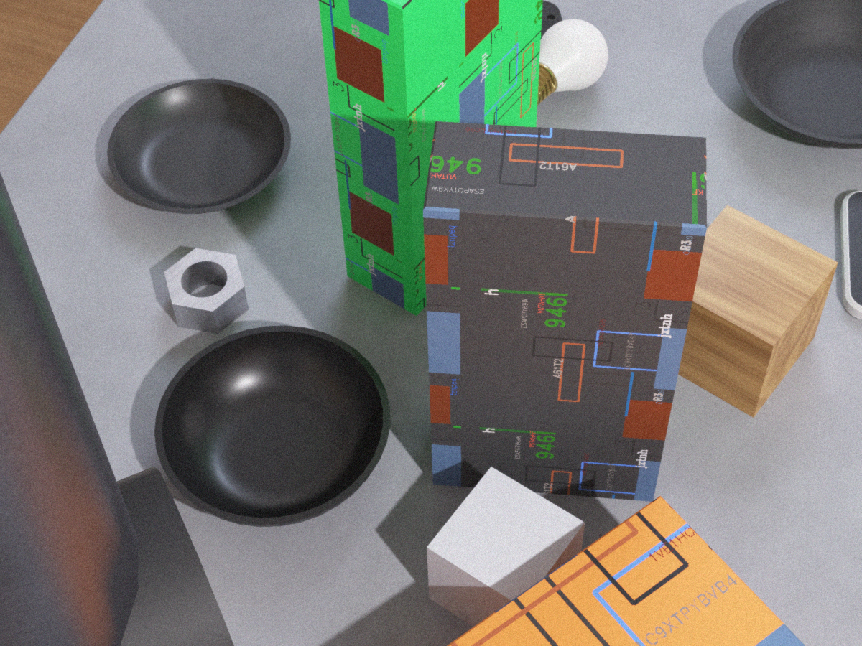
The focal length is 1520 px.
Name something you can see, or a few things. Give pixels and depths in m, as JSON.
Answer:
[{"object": "bowl", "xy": [272, 426], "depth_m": 0.634}, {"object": "block", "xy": [751, 309], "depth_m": 0.605}]

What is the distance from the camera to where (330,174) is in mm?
723

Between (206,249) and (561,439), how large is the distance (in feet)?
0.678

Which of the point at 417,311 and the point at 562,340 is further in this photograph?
the point at 417,311

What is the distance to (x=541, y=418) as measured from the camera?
22.50 inches

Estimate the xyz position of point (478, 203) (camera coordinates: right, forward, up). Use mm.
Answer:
(15, 481, 38)

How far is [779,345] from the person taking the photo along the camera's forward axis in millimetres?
604

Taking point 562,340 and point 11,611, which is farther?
point 562,340

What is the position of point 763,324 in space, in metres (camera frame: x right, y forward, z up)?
(0.132, 0.601, 0.000)

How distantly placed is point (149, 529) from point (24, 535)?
57mm

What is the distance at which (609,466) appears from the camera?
59.4 cm

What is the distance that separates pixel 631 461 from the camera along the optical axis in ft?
1.936

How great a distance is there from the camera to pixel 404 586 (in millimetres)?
594

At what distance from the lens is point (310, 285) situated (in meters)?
0.683

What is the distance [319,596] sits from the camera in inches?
23.30

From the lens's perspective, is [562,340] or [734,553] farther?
[734,553]

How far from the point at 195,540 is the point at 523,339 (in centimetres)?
16.8

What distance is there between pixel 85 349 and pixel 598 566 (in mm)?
260
